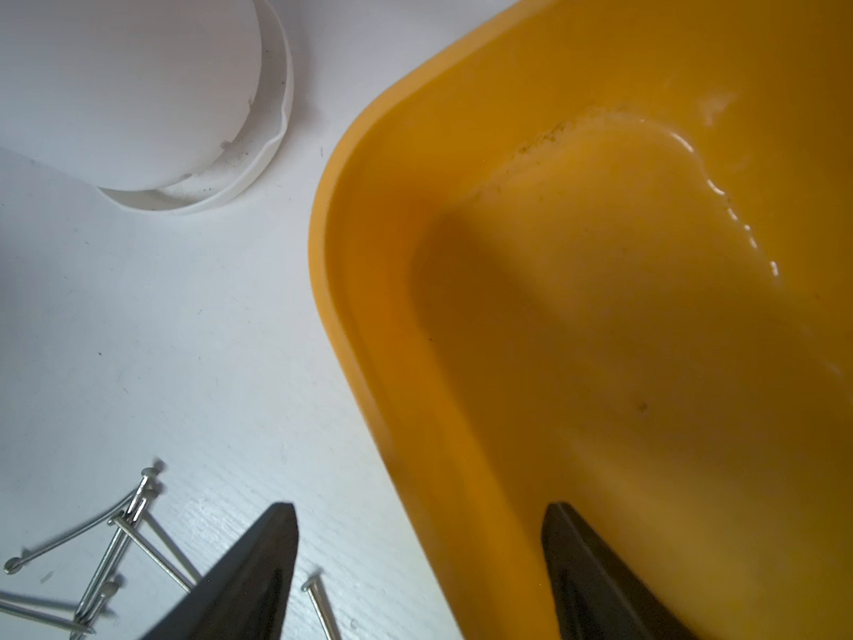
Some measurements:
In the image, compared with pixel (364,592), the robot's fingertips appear higher.
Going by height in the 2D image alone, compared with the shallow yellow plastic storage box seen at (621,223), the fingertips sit lower.
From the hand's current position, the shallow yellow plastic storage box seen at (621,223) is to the right.
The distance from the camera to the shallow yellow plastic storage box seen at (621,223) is 0.151 m.
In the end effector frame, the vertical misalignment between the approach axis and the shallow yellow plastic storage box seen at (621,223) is 0.053 m up.
